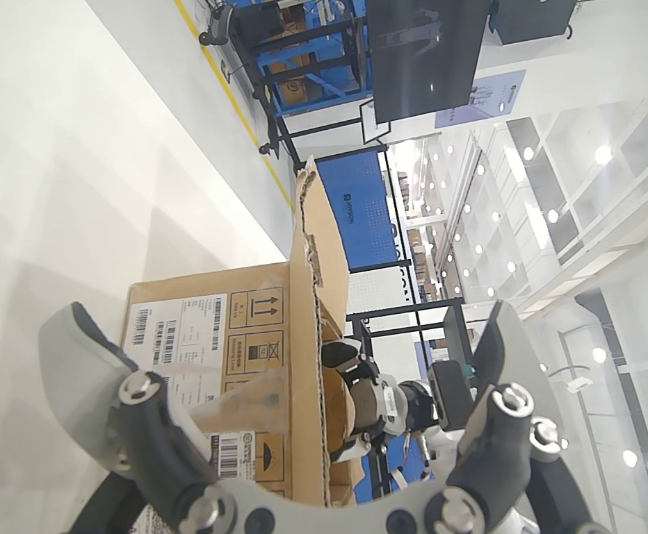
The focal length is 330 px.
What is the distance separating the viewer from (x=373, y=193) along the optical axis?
3.725 meters

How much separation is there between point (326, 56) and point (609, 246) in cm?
405.3

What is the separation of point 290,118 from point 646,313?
5.057 meters

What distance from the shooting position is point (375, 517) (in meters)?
0.057

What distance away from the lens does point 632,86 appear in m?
3.119

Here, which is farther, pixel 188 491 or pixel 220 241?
pixel 220 241

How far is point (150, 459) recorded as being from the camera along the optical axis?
63 mm

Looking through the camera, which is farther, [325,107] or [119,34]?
[325,107]

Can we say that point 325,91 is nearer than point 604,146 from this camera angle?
Yes

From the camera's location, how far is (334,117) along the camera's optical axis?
3.436 meters

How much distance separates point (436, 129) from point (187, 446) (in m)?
4.119

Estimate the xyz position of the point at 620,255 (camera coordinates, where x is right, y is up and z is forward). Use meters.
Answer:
(4.021, 0.176, 4.267)

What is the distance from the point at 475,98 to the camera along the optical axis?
3320 mm

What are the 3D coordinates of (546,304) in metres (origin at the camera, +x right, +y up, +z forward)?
(3.552, -0.588, 5.101)

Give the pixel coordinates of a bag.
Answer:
(248, 398)

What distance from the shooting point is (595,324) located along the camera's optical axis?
462.1 centimetres

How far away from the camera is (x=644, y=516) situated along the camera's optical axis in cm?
380.3

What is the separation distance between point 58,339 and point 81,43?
0.338 metres
